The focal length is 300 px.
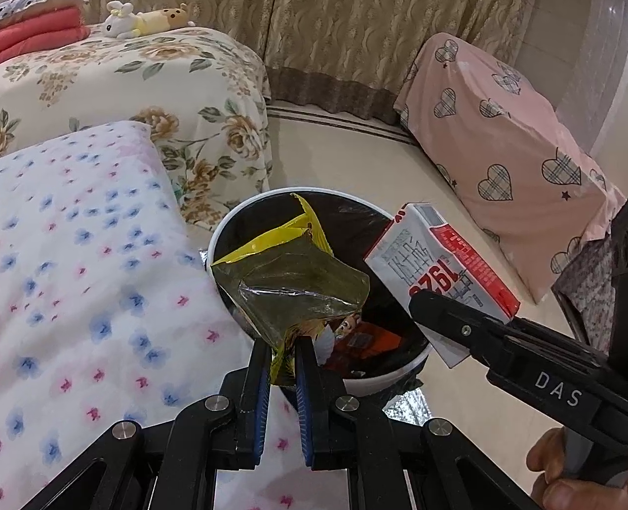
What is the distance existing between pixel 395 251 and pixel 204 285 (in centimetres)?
11.2

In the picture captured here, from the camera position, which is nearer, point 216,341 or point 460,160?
point 216,341

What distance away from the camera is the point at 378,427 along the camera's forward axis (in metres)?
0.07

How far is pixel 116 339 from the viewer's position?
13.4 cm

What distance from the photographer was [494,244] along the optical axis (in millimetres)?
1309

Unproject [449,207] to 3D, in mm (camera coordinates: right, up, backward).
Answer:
(681, 238, -1409)

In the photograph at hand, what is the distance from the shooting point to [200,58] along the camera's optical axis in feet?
2.17

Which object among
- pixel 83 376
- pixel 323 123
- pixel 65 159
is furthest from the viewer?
pixel 323 123

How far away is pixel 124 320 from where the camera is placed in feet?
0.47

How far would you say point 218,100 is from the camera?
0.70 meters

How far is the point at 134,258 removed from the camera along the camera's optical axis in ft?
0.54

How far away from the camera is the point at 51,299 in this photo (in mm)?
131

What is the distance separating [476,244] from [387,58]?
1327mm

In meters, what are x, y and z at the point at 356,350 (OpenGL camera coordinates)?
(0.042, -0.091, -0.280)

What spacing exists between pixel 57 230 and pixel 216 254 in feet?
0.42

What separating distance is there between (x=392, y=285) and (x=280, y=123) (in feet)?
5.22

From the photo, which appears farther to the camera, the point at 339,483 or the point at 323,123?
the point at 323,123

